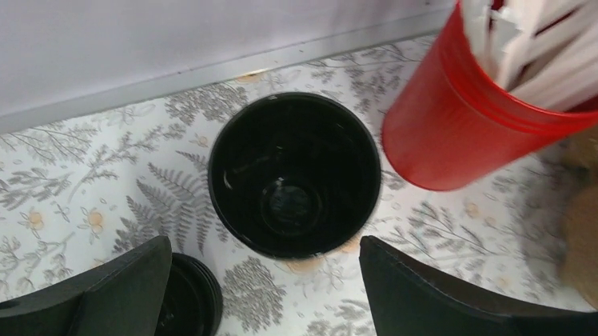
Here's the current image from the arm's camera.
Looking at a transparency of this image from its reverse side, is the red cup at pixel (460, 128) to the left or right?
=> left
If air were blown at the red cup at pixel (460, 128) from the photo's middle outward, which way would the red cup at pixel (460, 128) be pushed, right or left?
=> right
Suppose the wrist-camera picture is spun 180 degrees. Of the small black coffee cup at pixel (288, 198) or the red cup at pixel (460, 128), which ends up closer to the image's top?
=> the small black coffee cup
